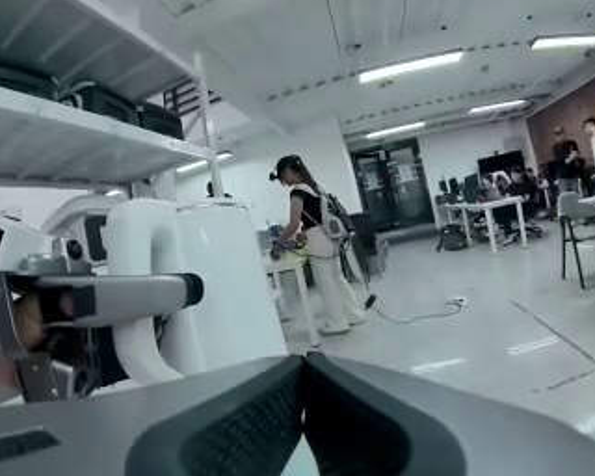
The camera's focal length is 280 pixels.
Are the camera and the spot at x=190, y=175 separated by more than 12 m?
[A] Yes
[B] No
[B] No
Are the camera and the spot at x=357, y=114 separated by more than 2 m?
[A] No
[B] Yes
[B] Yes
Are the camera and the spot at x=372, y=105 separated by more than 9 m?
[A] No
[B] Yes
[A] No
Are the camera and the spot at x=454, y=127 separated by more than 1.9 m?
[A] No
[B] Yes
[B] Yes
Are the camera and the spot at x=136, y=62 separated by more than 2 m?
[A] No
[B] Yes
[A] No
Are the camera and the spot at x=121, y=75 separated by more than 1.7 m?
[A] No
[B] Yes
[A] No
